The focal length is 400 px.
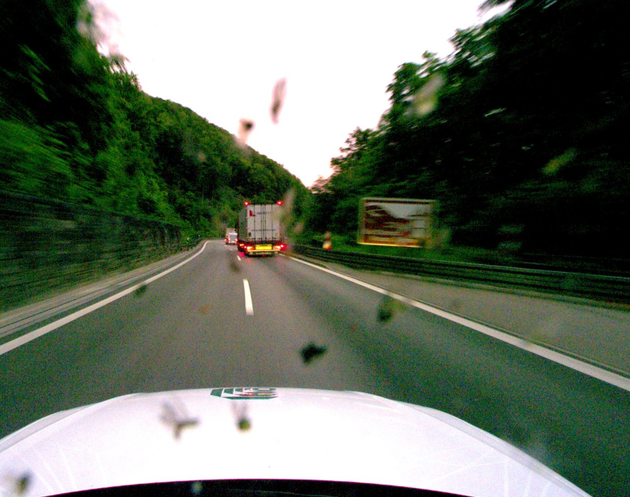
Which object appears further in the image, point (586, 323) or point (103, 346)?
point (586, 323)

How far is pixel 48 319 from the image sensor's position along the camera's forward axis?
23.3 feet

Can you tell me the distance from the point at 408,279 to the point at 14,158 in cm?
1551

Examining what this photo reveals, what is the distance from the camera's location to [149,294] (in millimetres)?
10575

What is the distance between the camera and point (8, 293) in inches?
290

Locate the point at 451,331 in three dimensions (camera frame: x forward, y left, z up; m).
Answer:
(6.80, -2.02, -1.27)

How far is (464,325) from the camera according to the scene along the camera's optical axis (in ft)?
23.7

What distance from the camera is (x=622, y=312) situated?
1104 centimetres

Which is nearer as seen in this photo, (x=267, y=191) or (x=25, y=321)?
(x=25, y=321)

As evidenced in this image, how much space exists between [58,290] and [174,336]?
19.1ft

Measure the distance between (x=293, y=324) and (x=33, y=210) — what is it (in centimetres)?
692

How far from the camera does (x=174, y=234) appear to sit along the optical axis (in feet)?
104

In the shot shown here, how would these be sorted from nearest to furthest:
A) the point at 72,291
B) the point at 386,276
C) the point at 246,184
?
the point at 72,291 < the point at 386,276 < the point at 246,184

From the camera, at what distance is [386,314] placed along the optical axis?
817cm

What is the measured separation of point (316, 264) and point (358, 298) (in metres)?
11.9

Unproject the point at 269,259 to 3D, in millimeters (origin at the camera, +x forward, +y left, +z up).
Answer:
(26527, 3163, -708)

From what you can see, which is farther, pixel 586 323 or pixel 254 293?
pixel 254 293

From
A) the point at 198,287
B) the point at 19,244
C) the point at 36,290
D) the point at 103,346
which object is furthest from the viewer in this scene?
the point at 198,287

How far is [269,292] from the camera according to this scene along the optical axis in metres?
11.1

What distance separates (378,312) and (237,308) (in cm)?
289

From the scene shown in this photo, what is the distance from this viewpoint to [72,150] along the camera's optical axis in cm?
2123

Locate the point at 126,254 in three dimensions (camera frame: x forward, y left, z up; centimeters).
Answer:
(1641, 826, -29)

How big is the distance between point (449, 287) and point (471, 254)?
8.65 m
